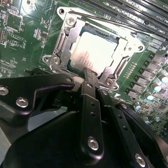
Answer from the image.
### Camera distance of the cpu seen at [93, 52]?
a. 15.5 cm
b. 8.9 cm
a

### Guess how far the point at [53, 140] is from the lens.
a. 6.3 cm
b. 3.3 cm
a

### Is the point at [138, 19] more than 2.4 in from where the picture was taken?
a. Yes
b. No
a

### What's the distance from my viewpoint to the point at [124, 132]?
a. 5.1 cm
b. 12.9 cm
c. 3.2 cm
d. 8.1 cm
d

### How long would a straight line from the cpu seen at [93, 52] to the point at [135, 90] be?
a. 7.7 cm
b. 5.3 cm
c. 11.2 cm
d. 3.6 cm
a

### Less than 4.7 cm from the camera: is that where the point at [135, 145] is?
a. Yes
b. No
b

